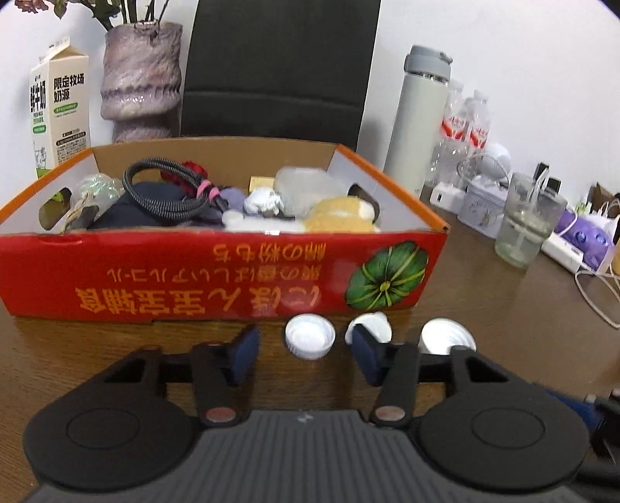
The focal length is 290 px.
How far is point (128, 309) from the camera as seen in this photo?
0.486 feet

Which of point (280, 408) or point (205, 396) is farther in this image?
point (280, 408)

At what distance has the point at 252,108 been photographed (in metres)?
0.349

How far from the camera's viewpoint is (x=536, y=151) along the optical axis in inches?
20.84

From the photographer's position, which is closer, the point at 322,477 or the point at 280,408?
the point at 322,477

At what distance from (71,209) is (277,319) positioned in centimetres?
23.4

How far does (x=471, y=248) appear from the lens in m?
0.321

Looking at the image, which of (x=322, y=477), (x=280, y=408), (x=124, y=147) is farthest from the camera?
(x=124, y=147)

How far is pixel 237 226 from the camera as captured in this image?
18.8 cm

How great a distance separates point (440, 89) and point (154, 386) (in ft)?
1.346

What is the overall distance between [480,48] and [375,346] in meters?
0.630

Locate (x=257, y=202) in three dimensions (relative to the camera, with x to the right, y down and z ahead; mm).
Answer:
(-50, -56, 280)

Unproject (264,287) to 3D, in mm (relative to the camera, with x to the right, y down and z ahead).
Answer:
(-24, 16, 160)

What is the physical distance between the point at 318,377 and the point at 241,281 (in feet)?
0.223

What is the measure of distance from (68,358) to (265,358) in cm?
12.6

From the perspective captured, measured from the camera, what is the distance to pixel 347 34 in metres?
0.296

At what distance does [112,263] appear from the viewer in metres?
0.127

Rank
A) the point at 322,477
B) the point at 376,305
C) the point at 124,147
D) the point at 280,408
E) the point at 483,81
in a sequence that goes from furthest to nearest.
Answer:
1. the point at 483,81
2. the point at 124,147
3. the point at 376,305
4. the point at 280,408
5. the point at 322,477

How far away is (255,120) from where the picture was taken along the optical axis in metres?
0.359

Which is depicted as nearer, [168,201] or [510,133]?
[168,201]

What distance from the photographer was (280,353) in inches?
6.45

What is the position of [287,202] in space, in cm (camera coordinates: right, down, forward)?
(-1.9, -5.5, 27.7)

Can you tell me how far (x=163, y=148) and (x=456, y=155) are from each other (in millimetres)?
490
